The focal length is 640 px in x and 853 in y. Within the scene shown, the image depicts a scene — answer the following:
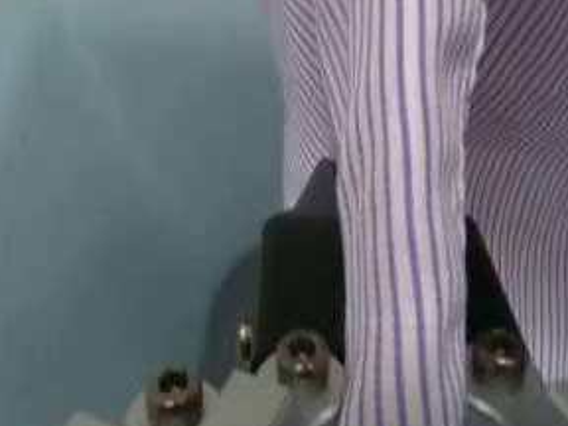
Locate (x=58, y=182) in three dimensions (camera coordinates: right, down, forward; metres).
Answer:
(-0.218, -0.022, 0.626)

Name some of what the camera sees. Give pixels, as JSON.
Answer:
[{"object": "fabric strip", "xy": [409, 225]}]

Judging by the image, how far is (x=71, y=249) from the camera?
25.02 inches

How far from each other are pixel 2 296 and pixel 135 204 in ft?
0.65

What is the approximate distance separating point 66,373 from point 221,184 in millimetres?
250

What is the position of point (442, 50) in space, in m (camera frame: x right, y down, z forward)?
(0.027, -0.021, 0.109)

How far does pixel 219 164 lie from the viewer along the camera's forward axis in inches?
29.63

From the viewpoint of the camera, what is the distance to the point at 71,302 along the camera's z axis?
62.9 cm

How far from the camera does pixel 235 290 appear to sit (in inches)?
32.32

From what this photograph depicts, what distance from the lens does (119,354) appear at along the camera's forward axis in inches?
26.92

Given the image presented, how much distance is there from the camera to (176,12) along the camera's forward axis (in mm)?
655

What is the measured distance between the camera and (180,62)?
673 mm

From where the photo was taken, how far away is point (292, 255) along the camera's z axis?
0.396 ft

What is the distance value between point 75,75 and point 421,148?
0.60 metres
